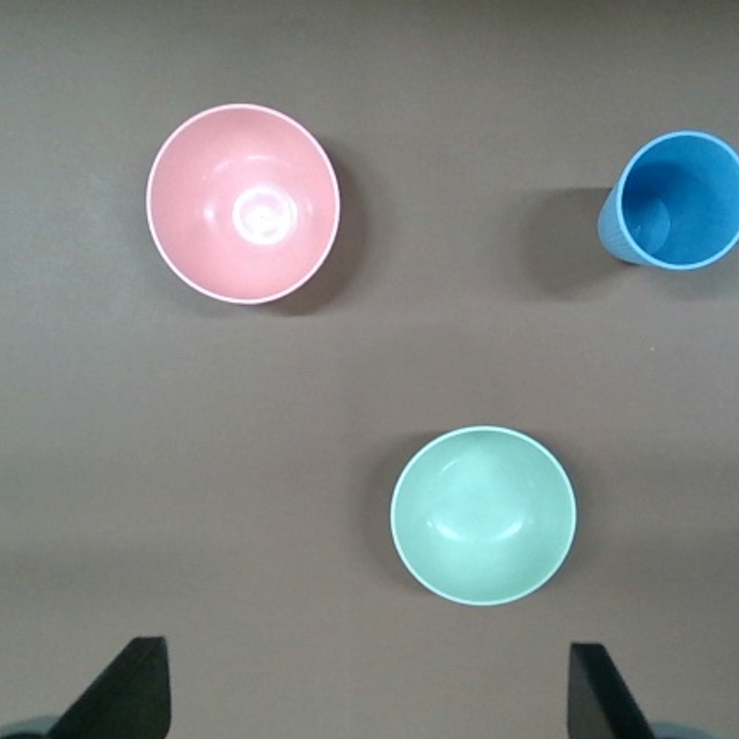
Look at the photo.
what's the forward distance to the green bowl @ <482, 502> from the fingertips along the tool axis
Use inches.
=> Roughly 15 inches.
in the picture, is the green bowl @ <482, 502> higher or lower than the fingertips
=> In the picture, the green bowl @ <482, 502> appears higher than the fingertips.
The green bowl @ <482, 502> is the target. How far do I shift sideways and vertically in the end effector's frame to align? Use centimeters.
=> Move the gripper 7 centimeters right and 6 centimeters down.
